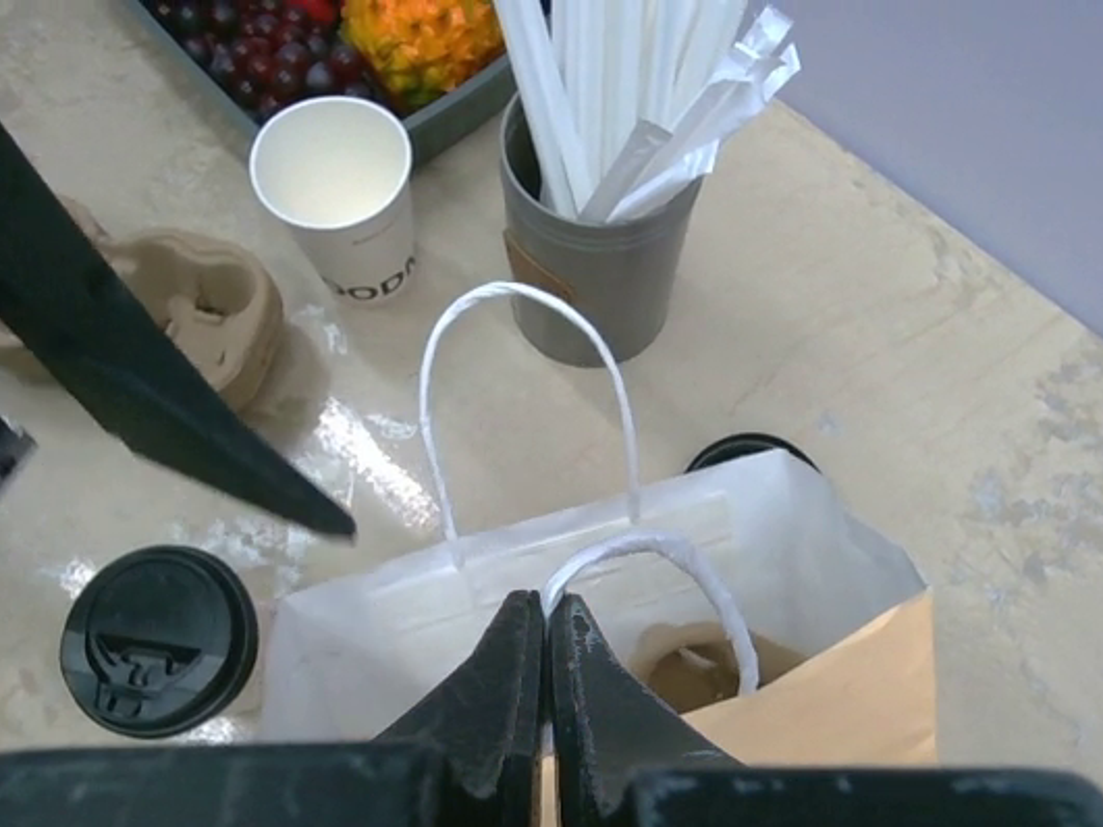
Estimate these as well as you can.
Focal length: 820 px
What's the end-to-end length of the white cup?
around 11.1 centimeters

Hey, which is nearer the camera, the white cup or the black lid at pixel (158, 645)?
the black lid

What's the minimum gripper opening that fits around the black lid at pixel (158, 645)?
around 8.7 centimeters

